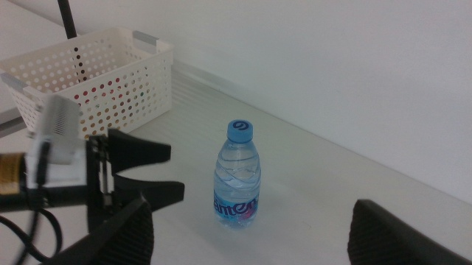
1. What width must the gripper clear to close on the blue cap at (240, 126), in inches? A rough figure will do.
1 inch
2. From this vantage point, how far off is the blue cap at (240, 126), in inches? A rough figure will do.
16 inches
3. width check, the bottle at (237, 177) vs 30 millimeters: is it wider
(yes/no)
yes
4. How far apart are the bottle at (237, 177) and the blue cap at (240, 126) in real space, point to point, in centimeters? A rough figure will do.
7 centimeters
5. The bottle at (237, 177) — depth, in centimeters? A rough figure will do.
42 centimeters
